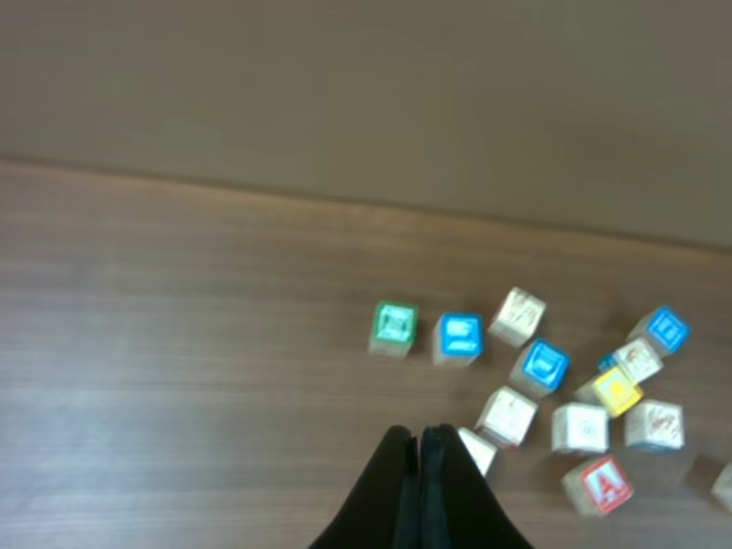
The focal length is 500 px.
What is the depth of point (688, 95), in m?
0.316
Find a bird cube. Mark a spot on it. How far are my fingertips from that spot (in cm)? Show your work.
Where the fingertips would meet: pixel (419, 450), depth ≈ 9.5 cm
Bird cube: pixel (598, 488), depth ≈ 34.4 cm
Ahead = object depth - fingertip depth = 34.4 - 9.5 = 24.9 cm
Right of the fingertips ≈ 12.3 cm
Down from the fingertips ≈ 11.5 cm
Distance = √(ahead² + right² + down²) = √(24.9² + 12.3² + 11.5²) = 30.1 cm
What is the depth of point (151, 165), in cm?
41.7
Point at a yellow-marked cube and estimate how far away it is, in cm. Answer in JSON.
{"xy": [612, 391], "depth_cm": 37.5}
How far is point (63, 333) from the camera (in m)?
0.364
